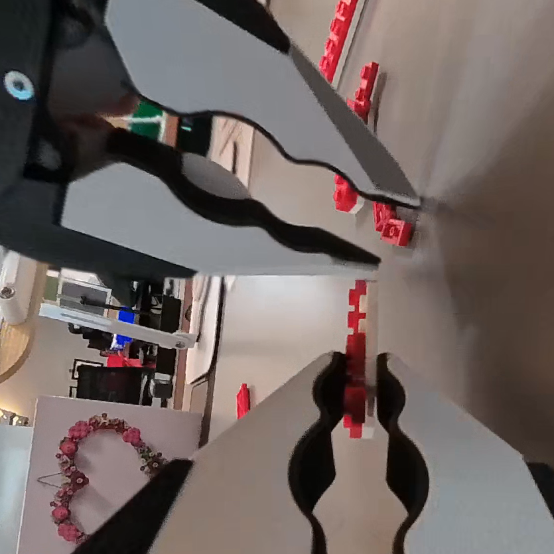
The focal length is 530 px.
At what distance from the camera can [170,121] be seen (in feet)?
6.51

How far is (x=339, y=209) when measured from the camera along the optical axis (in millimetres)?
243

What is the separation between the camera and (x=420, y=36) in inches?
8.63

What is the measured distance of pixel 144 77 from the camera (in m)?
0.15

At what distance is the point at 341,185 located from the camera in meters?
0.24

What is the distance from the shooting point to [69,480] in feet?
1.53

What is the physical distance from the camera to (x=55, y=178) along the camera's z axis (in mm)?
169

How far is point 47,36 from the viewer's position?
5.80 inches
